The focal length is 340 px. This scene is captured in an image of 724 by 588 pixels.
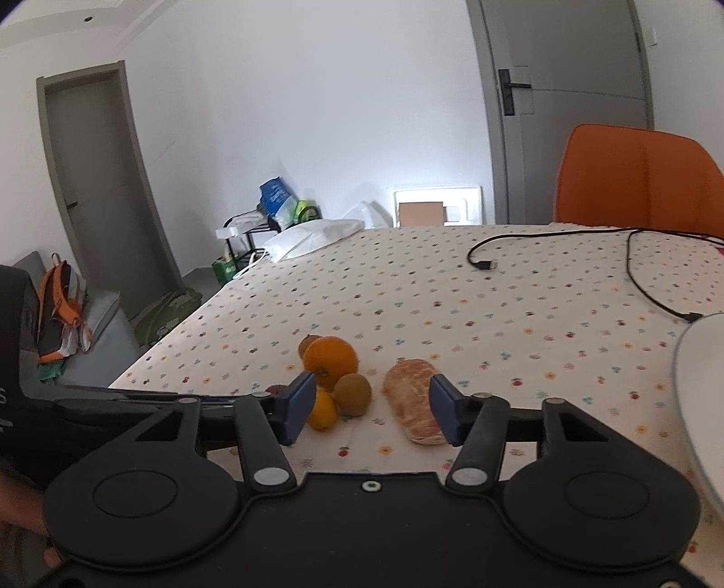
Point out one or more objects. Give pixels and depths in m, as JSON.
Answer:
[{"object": "peeled citrus", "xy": [414, 406], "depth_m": 0.200}]

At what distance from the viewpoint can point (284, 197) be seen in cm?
186.3

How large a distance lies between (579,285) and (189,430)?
1.167ft

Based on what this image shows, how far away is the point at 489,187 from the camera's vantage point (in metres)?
1.578

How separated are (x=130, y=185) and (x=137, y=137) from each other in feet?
1.415

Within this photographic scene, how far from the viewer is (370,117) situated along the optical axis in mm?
1600

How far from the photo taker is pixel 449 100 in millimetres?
1420

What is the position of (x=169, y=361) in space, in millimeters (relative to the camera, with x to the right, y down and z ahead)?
(-217, 67, 312)

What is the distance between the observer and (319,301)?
372 millimetres

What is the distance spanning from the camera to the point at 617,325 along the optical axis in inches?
9.37

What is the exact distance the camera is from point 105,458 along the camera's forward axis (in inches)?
1.91

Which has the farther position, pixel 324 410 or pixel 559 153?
pixel 559 153

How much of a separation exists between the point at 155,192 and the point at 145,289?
79.0 cm

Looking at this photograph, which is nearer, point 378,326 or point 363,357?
point 363,357

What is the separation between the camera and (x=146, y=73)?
1.799m

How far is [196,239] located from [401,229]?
245.8 centimetres

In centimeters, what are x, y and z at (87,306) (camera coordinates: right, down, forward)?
(-135.3, 3.7, 118.6)
